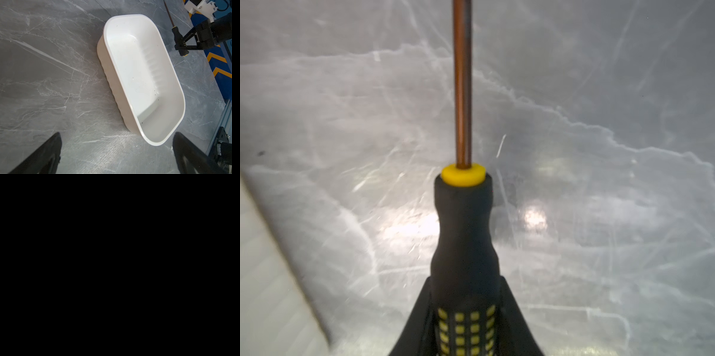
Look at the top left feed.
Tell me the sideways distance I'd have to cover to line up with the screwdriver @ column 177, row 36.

Roughly 19.6 centimetres right.

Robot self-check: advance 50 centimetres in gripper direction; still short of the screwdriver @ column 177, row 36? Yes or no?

No.

